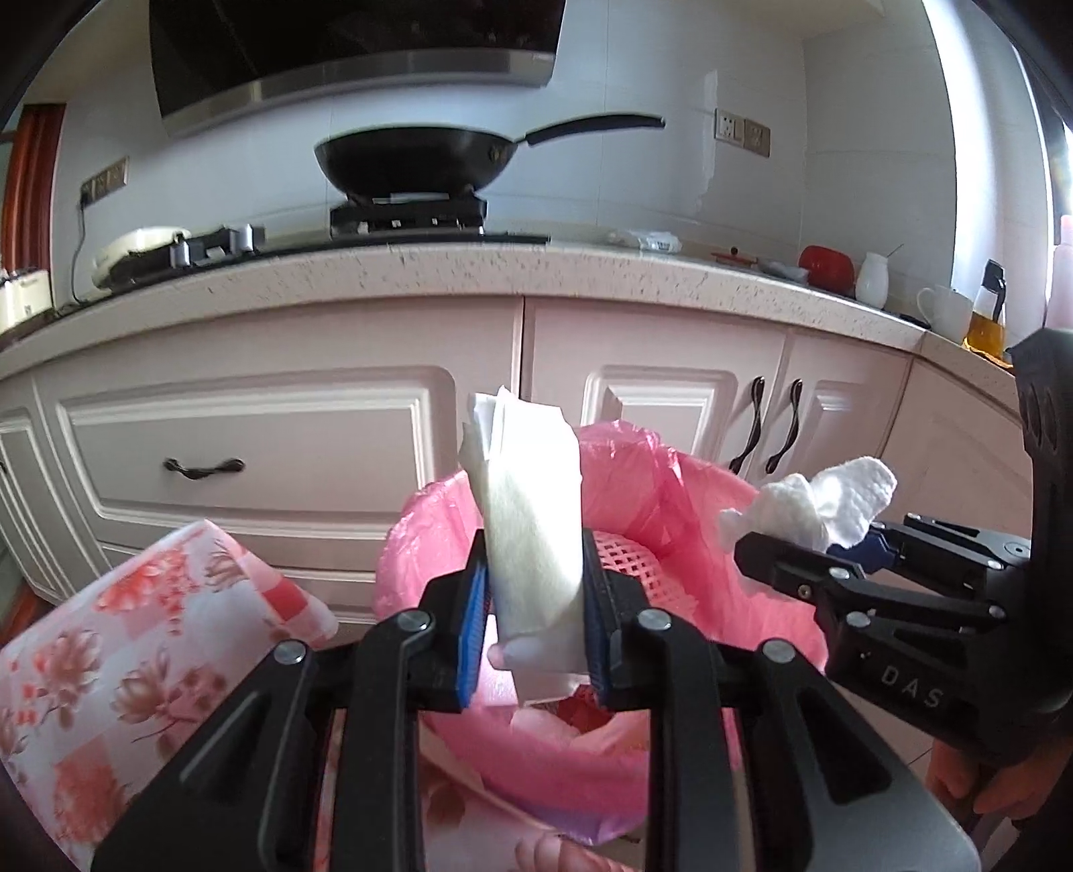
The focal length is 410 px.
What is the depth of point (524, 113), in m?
0.670
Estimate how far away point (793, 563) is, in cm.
11.9
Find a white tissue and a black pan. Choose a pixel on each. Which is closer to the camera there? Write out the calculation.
White tissue: pixel (520, 455), depth ≈ 12.1 cm
Black pan: pixel (381, 161), depth ≈ 40.7 cm
Comparison: 12.1 < 40.7
Answer: white tissue
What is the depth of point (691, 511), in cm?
28.1
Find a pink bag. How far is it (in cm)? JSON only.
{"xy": [661, 498], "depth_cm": 29.0}
